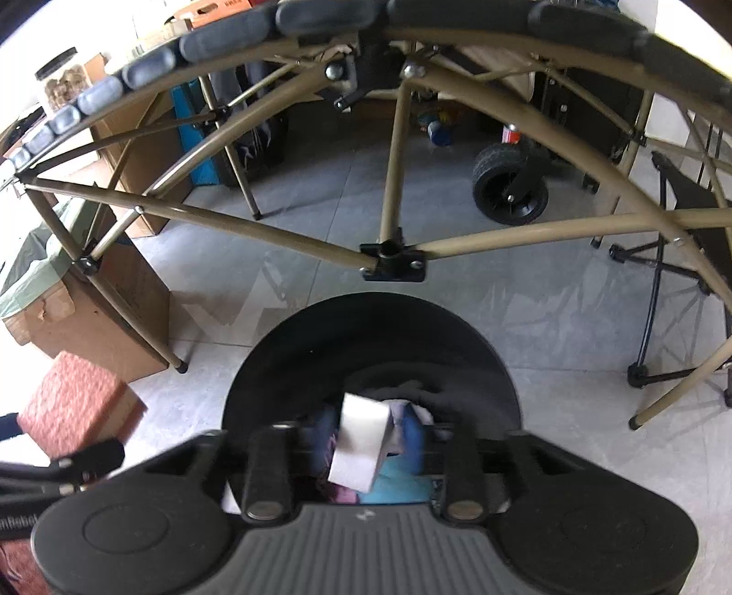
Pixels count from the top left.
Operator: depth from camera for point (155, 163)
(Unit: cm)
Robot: 74 centimetres
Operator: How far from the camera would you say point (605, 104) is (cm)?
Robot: 50 centimetres
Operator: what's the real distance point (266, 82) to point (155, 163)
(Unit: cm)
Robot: 49 centimetres
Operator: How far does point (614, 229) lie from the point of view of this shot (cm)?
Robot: 18 centimetres
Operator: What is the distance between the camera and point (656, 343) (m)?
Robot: 0.51 metres
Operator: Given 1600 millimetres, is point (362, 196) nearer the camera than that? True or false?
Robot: true
